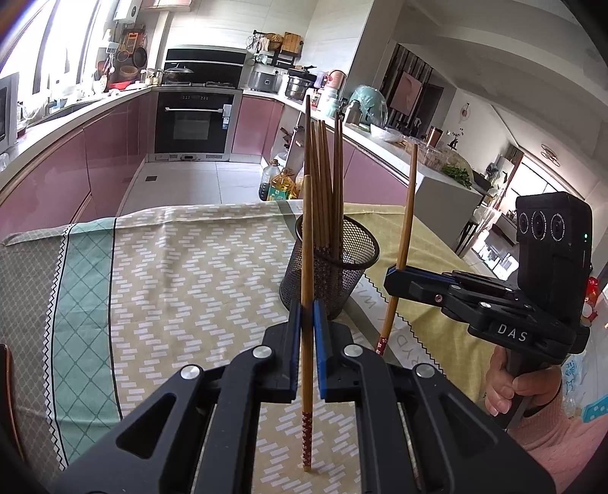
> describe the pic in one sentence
A gripper holds a wooden chopstick upright over a patterned tablecloth, while a second handheld gripper marked DAS holds another one next to a black mesh cup of chopsticks.
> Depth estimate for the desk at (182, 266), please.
259 millimeters.
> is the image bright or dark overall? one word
Bright
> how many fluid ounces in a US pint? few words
16 US fluid ounces
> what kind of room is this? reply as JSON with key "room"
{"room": "kitchen"}
